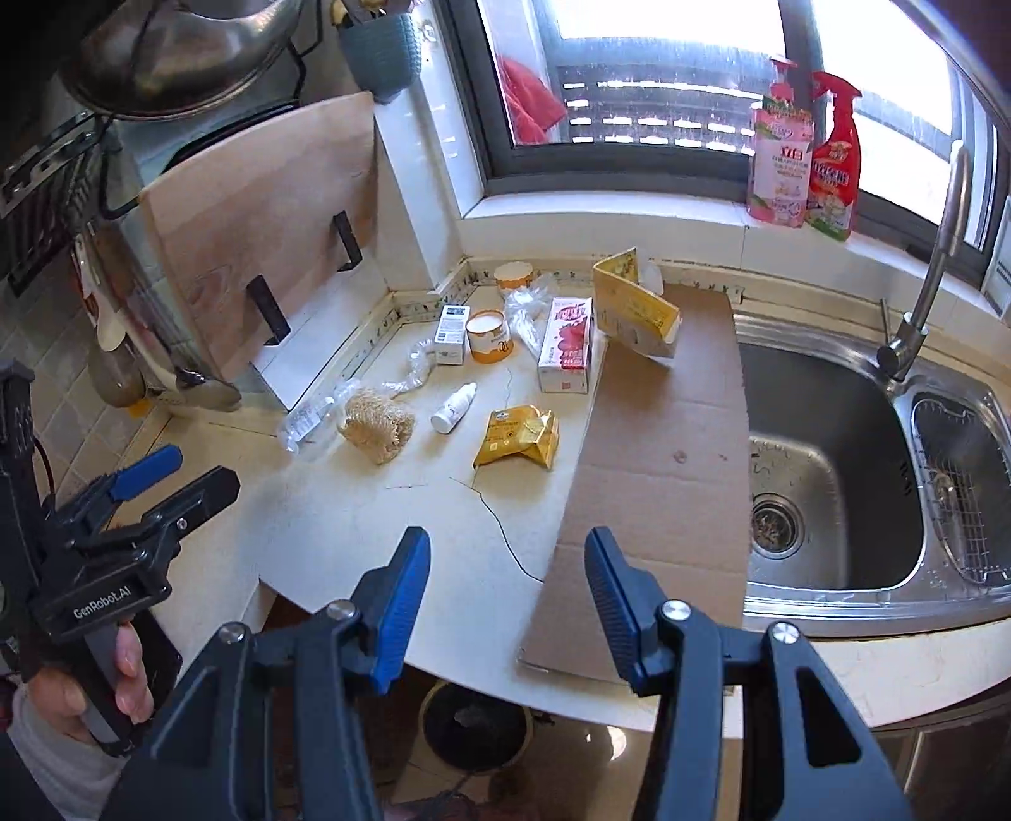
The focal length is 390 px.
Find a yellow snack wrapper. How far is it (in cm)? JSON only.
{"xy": [524, 431], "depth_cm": 35.5}
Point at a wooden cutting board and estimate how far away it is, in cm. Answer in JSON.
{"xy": [251, 206], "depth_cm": 24.8}
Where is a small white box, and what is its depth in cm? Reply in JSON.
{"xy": [450, 335], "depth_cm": 46.6}
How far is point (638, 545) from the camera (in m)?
0.291
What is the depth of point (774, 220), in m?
0.395
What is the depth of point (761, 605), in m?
0.238
